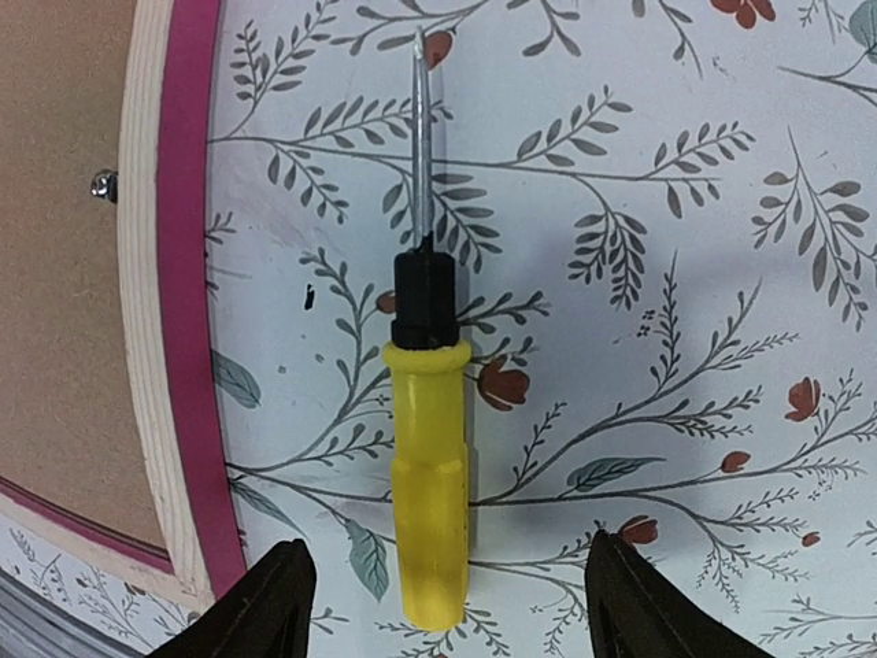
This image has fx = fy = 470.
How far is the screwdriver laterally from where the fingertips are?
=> Left: 0.4 cm
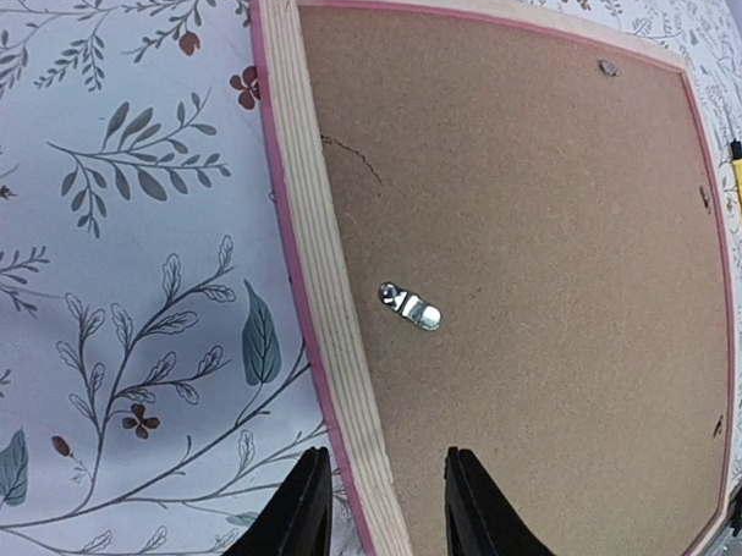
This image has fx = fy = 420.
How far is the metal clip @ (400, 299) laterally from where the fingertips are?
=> Right: 0.4 cm
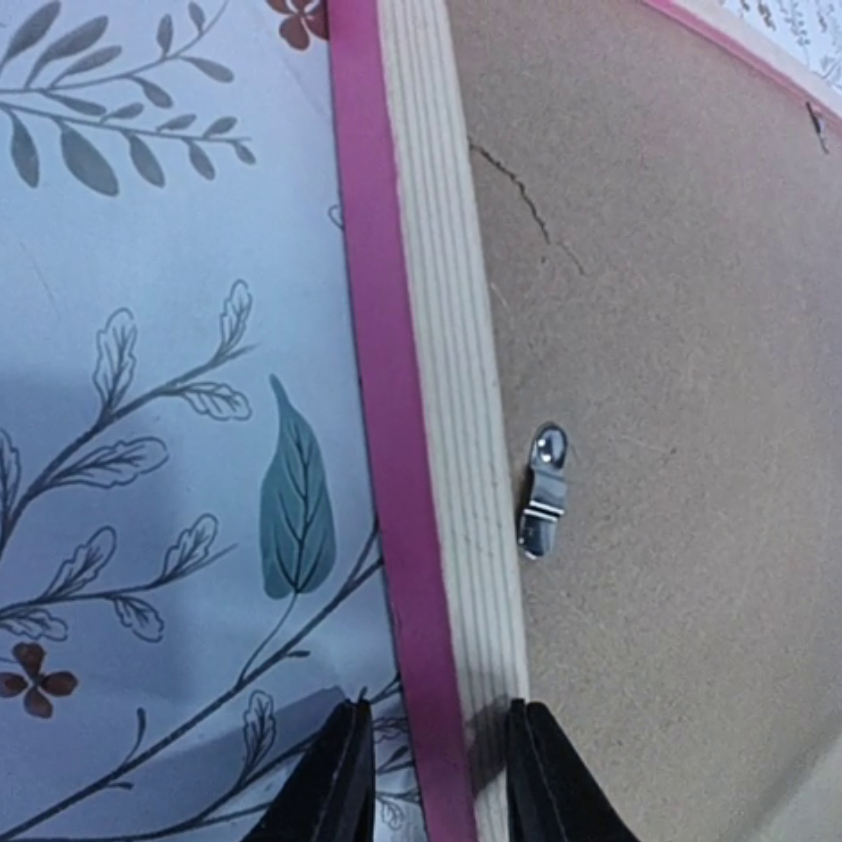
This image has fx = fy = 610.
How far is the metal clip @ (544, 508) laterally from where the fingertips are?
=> Right: 1.9 cm
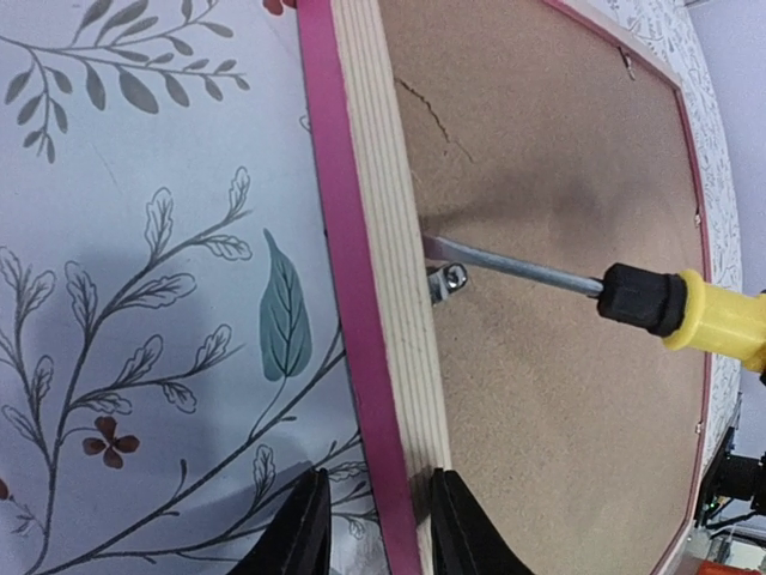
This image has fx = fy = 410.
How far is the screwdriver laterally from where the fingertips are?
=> Right: 6.6 cm
